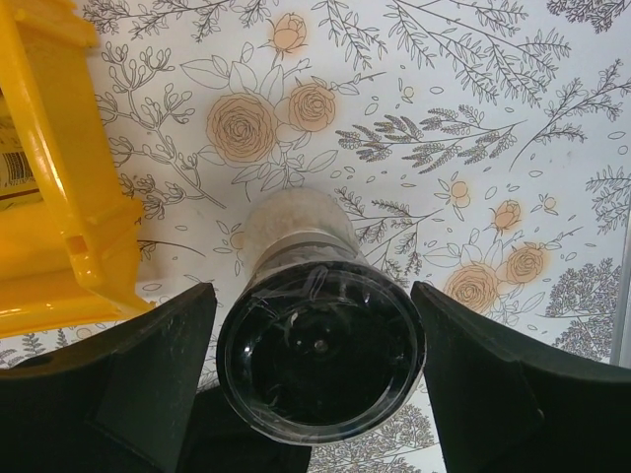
From where the picture was taken, the surface at 315,73 is about twenty-one centimetres away.
Straight-line distance, the surface at 150,186 to the surface at 131,77: six centimetres.
As for the surface at 396,449 and the surface at 195,22, the farther away is the surface at 396,449.
Between the surface at 131,77 and the surface at 73,262, the one closer to the camera is the surface at 73,262.
The surface at 396,449 and the surface at 73,262 are twenty-six centimetres apart.
Looking through the camera, the surface at 393,209 is about twenty-four centimetres away.
